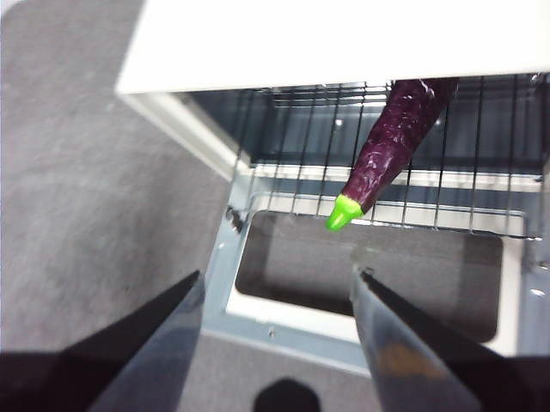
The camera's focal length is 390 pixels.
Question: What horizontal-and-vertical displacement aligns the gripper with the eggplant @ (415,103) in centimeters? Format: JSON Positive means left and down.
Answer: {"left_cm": -9.1, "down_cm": -4.1}

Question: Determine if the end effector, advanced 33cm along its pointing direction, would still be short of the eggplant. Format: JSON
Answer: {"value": false}

